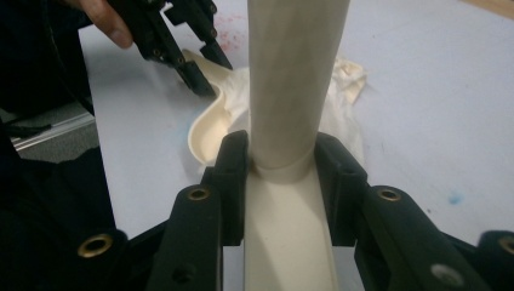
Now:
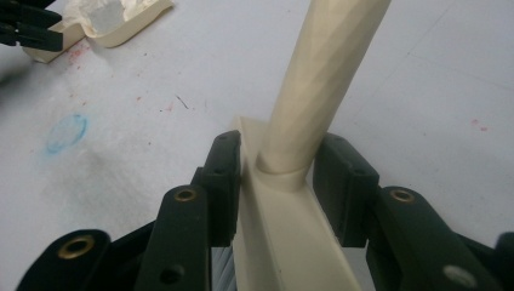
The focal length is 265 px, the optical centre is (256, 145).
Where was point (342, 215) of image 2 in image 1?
on the gripper
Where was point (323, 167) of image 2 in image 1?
on the gripper
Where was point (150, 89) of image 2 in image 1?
hidden
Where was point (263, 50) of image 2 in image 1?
[443, 114]
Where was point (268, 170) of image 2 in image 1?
moved
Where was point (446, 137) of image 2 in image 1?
out of view
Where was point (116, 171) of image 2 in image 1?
hidden
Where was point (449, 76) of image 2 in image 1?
out of view
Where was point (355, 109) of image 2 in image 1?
out of view
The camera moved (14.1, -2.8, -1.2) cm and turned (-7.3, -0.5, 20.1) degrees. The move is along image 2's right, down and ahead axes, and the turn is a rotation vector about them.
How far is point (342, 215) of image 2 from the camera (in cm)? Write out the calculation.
Match in image 1: it moves with the camera, so can't triangulate
Depth: about 7.8 cm
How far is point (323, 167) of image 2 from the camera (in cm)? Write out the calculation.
Match in image 1: it moves with the camera, so can't triangulate
Depth: about 9.1 cm
